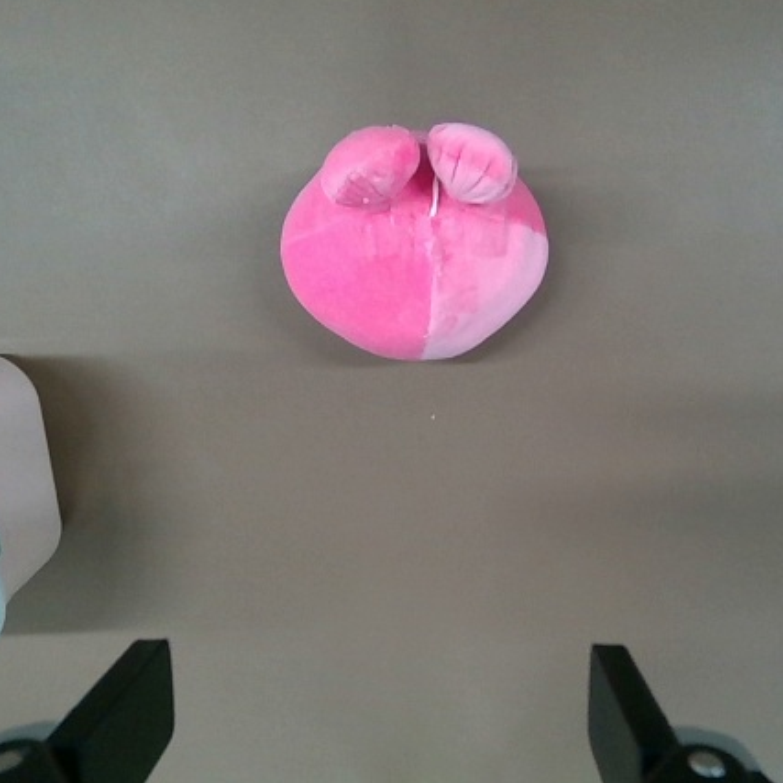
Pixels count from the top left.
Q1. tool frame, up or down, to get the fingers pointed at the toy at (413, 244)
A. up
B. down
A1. A.

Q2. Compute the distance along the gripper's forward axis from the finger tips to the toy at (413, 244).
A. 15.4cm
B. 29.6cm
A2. B.

